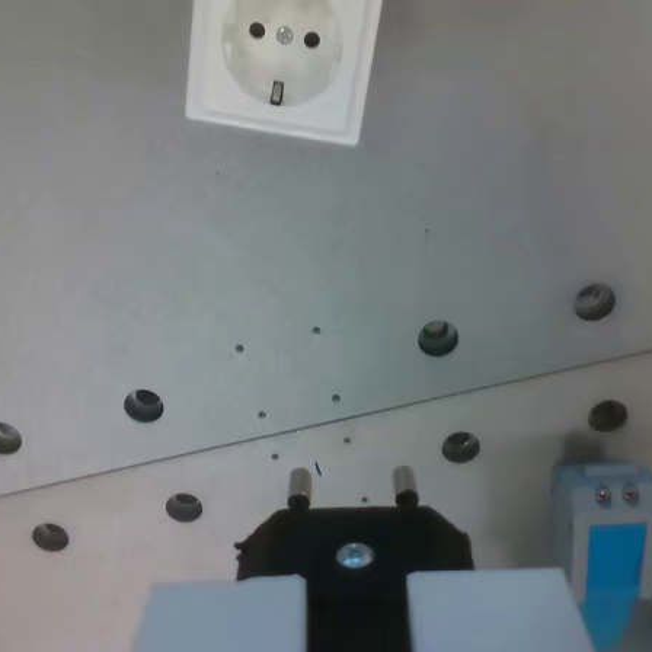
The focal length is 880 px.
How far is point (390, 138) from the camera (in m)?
0.355
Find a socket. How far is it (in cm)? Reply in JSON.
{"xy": [278, 66], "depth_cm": 30.9}
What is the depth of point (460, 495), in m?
0.438
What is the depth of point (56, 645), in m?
0.479
